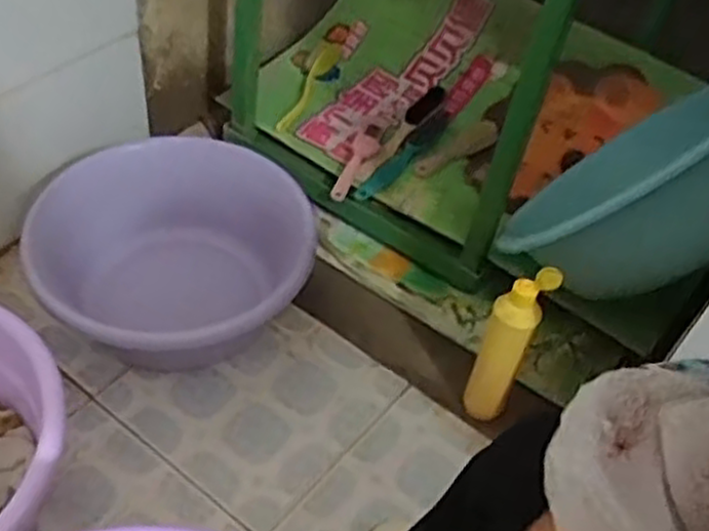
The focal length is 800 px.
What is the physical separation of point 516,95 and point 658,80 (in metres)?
0.218

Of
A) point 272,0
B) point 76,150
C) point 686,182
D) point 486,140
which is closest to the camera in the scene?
point 686,182

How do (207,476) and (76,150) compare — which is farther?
(76,150)

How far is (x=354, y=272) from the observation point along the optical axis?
1.164 meters

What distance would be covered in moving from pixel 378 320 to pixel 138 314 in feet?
1.147

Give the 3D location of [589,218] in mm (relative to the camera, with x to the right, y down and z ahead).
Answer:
(259, -50, 912)

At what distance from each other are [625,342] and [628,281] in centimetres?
16.5

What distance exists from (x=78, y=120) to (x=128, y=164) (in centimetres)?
9.9

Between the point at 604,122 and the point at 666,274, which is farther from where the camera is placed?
the point at 604,122

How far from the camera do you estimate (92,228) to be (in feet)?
3.603

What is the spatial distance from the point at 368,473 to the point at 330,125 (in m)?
0.579

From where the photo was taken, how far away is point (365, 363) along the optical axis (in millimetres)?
1057

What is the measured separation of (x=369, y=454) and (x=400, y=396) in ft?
0.299

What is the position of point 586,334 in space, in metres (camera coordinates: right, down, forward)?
(0.318, 0.097, 1.120)

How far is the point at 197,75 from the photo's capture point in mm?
1308

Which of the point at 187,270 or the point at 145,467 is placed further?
the point at 187,270

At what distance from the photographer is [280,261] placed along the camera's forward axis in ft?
3.696

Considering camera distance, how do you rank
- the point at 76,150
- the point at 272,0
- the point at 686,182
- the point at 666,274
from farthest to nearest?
the point at 272,0 → the point at 76,150 → the point at 666,274 → the point at 686,182

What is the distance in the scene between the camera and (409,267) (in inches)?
45.59

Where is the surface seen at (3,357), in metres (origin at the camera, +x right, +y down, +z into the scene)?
(-0.402, 0.105, 0.880)

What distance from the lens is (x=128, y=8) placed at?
3.684 ft

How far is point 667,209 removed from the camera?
0.905 meters

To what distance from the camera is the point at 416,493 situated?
93.5 cm
